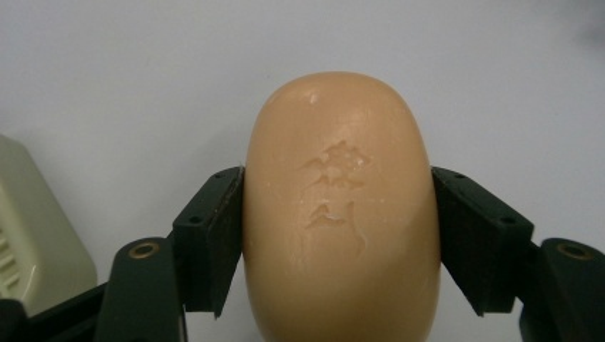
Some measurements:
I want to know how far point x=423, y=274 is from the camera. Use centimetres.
about 7.8 centimeters
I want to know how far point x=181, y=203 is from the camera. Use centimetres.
about 16.2 centimeters
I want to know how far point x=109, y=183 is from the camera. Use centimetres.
about 16.7 centimeters
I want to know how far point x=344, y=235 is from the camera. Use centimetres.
about 7.5 centimeters
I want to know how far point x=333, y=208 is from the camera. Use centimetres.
about 7.6 centimeters
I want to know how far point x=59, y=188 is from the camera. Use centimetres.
about 16.7 centimeters
